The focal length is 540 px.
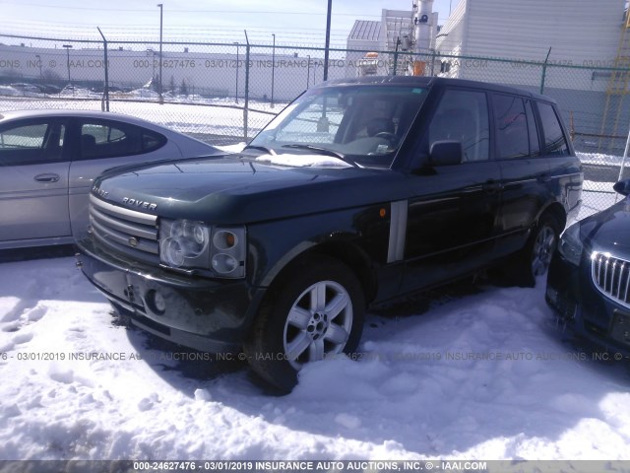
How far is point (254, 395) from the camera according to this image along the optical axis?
3139mm

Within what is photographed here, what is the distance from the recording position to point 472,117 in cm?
430

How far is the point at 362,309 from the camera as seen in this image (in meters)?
3.46

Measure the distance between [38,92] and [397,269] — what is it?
21.3m

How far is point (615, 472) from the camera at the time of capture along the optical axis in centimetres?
258

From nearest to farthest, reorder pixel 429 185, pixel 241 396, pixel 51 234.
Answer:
pixel 241 396 < pixel 429 185 < pixel 51 234

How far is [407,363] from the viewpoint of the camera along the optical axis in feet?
11.8

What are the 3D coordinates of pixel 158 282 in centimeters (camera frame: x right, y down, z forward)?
(-82, 24, 280)

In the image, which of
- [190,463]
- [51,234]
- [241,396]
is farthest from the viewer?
[51,234]

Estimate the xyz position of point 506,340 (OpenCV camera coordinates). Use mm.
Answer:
(1433, 777, 4004)

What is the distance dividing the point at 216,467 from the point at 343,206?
1564 mm

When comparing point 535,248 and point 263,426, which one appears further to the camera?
point 535,248

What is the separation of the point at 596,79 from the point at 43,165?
1996 centimetres

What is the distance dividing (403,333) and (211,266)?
186 cm

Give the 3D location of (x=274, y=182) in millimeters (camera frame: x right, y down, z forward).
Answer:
(-233, -306, 3049)

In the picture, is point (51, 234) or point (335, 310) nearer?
point (335, 310)

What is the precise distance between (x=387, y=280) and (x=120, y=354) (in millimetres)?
1822

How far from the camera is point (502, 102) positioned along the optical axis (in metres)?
4.66

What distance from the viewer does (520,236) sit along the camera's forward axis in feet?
16.1

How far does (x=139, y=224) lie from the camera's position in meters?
3.04

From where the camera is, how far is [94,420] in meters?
2.77

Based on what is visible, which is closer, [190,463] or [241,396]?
[190,463]

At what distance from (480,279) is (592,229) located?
1.61 m
